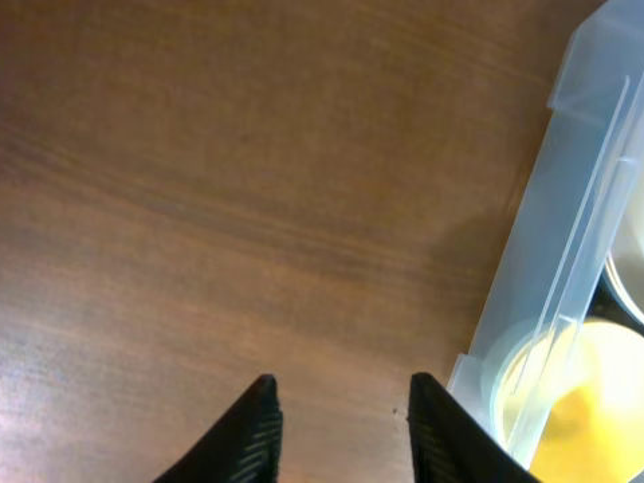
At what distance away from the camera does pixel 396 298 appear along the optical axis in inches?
13.27

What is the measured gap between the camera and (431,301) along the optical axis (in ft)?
1.109

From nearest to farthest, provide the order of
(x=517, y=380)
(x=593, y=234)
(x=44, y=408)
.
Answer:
(x=593, y=234)
(x=517, y=380)
(x=44, y=408)

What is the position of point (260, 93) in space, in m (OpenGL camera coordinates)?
(-0.044, 0.108, -0.322)

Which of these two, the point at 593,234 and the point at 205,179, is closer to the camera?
the point at 593,234

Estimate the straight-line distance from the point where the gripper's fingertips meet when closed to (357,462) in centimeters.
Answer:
29.1

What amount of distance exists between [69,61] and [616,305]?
42.8 cm

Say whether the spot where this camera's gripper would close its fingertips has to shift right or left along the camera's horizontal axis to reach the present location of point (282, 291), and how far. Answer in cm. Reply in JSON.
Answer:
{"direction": "left", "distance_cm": 3.5}

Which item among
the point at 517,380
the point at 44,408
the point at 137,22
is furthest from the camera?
the point at 44,408

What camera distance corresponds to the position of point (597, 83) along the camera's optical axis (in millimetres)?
248

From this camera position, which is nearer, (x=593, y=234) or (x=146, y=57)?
(x=593, y=234)

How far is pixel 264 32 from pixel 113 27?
106mm

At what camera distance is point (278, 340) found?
33.7cm

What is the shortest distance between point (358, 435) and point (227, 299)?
15.0 cm

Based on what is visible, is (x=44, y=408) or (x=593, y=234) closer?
(x=593, y=234)

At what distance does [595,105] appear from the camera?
9.59 inches

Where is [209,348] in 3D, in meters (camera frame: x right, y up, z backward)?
(-0.085, -0.081, -0.336)

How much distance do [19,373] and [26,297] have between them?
0.058 m

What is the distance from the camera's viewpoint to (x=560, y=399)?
0.318 m

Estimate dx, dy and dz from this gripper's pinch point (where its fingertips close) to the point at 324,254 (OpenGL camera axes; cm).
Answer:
(-0.3, 2.4, -23.8)

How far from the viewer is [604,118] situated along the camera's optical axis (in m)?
0.226

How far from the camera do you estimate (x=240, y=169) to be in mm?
326

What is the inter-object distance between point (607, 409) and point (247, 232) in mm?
293

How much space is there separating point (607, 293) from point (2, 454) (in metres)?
0.463

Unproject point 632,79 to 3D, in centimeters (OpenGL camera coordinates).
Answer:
(15.4, 8.0, -20.5)

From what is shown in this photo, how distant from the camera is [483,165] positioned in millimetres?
330

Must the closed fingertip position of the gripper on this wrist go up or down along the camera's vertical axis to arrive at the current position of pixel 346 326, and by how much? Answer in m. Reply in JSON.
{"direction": "down", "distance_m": 0.032}
